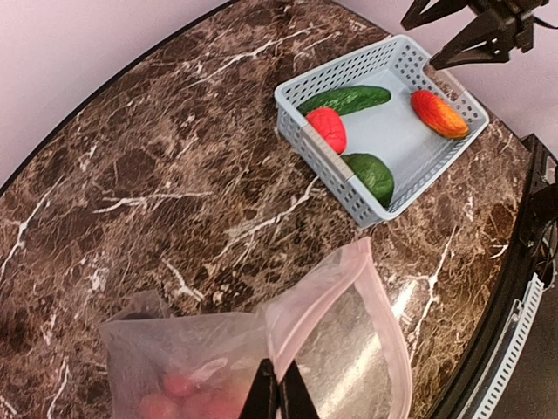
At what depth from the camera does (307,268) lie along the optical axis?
364 mm

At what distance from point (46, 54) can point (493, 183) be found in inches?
30.15

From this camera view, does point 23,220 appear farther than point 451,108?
No

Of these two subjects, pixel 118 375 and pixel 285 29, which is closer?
pixel 118 375

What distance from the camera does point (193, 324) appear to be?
12.59 inches

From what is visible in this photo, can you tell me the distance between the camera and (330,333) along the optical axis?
0.338 meters

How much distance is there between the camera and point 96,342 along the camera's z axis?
0.307 metres

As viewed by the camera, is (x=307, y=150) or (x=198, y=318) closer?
(x=198, y=318)

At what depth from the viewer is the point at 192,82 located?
44.1cm

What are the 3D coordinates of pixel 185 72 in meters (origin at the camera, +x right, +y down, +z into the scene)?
(-0.144, -0.229, 0.447)

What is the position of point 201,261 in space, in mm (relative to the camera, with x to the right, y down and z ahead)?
(-85, 61, 355)

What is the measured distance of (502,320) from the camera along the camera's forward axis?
14.10 inches

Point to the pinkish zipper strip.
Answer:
[384,306]

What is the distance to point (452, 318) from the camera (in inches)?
14.02

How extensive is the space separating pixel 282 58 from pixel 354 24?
8.48 inches

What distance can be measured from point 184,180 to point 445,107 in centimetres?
41.9

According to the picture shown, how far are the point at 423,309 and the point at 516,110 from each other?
20.93 inches

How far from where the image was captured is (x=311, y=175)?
404 millimetres
